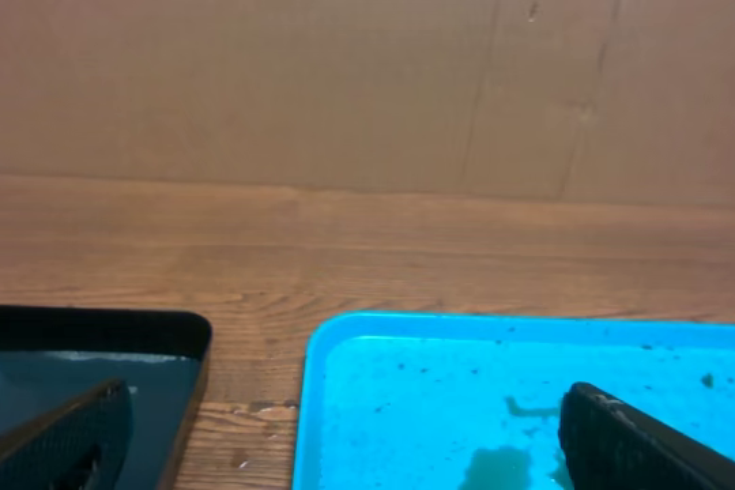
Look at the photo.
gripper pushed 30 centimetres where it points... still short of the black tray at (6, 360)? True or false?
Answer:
False.
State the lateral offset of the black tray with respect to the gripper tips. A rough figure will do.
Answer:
Best guess: 24 centimetres left.
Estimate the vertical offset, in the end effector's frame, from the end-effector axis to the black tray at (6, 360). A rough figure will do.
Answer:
Move the gripper 13 centimetres down.
